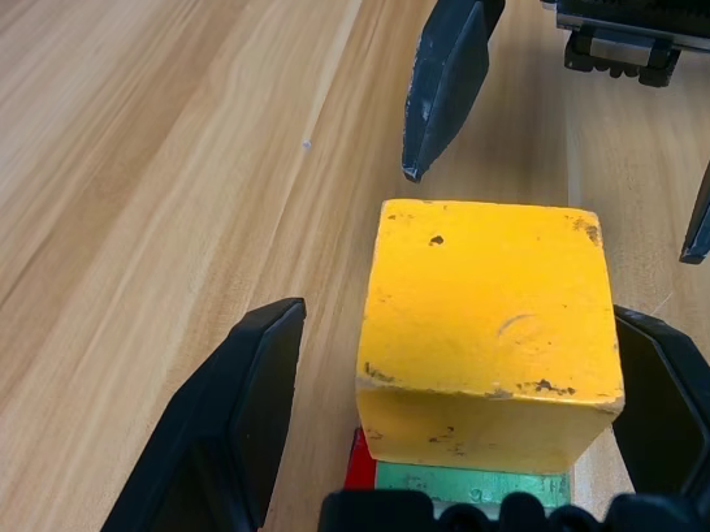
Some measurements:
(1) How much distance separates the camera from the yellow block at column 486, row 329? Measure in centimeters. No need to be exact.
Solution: The yellow block at column 486, row 329 sits about 8 centimeters away.
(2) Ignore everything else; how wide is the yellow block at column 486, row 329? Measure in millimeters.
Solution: Something like 41 millimeters.
